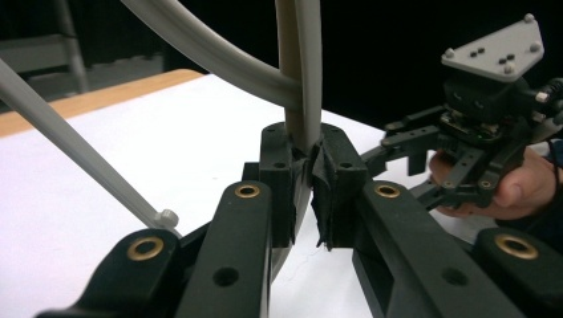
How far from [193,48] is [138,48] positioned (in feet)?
8.740

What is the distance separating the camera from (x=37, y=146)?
331 mm

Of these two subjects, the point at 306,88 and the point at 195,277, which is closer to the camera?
the point at 195,277

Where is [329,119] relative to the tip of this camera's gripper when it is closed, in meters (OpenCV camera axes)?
(0.076, -0.072, 0.402)

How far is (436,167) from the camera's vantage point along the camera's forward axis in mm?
271

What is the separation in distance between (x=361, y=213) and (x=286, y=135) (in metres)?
0.039

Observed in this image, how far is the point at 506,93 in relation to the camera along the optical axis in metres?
0.211

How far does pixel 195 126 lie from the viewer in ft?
1.404

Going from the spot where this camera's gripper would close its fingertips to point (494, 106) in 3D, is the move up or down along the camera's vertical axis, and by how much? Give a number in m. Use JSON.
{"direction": "up", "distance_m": 0.041}

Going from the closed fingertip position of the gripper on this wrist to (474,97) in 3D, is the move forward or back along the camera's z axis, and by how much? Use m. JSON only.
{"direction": "forward", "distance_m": 0.111}

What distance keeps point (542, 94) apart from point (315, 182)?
21.6cm

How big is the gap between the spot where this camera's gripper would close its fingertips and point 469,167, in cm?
16.5

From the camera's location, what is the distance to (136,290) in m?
0.050

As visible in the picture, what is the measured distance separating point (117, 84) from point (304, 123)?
88.25 inches

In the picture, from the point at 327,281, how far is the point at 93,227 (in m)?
0.213

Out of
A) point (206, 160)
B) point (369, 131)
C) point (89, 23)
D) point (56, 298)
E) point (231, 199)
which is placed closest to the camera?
point (231, 199)

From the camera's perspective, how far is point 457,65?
229 millimetres

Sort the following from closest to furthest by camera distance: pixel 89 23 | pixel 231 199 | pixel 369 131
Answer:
pixel 231 199
pixel 369 131
pixel 89 23

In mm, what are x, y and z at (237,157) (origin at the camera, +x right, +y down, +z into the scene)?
(-59, -3, 383)

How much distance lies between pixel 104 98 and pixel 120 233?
0.313 m

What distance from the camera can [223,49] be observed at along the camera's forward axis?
80 millimetres

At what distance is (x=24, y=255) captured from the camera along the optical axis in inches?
8.82

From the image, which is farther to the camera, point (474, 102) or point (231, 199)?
point (474, 102)

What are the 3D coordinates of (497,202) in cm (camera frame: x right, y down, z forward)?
(17.5, 3.5, 23.3)

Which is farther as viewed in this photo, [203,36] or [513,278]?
[203,36]

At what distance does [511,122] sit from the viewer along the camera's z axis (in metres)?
0.224

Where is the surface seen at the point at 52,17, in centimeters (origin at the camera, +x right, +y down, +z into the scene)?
(-118.1, -73.0, 147.4)
